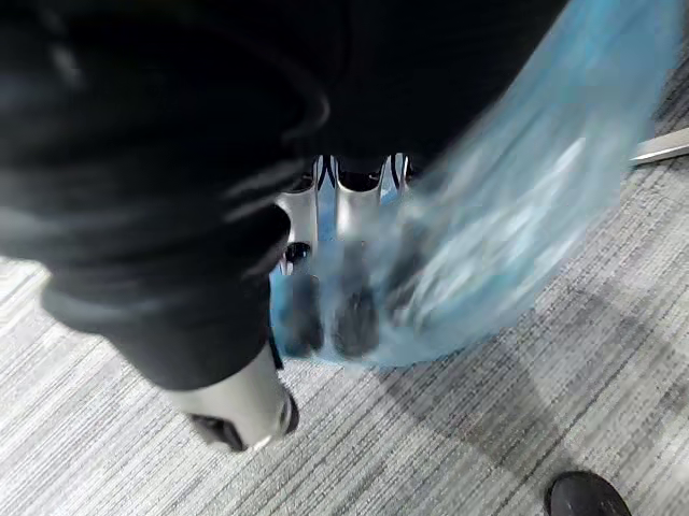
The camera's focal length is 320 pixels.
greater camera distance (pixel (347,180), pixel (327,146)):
pixel (347,180)
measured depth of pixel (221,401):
7.9cm
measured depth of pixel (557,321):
33.2cm
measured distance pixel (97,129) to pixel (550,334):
39.1cm
